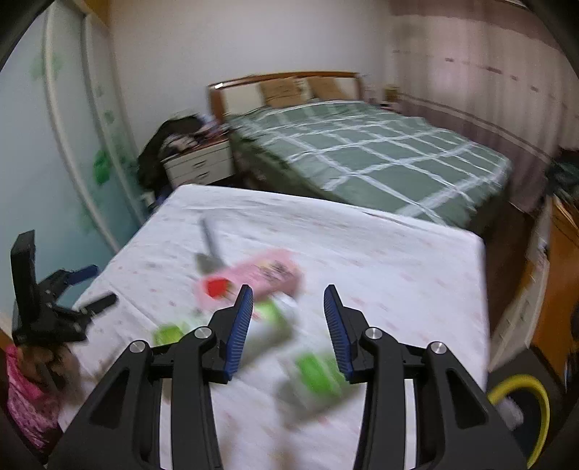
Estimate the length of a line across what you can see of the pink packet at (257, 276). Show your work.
Physical span ≈ 12.0 cm
Opposite edges: (195, 288), (299, 269)
Span in pixels = √((299 − 195)² + (288 − 269)²) = 106 px
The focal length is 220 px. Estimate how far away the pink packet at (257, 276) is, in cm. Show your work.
Distance from the camera = focal length × physical span ÷ span in pixels = 220 × 12.0 ÷ 106 = 24.9 cm
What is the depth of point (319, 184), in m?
0.874
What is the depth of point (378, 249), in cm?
29.7
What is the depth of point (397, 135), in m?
1.316
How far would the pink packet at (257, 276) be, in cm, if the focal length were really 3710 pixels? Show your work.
Distance from the camera = focal length × physical span ÷ span in pixels = 3710 × 12.0 ÷ 106 = 420.0 cm
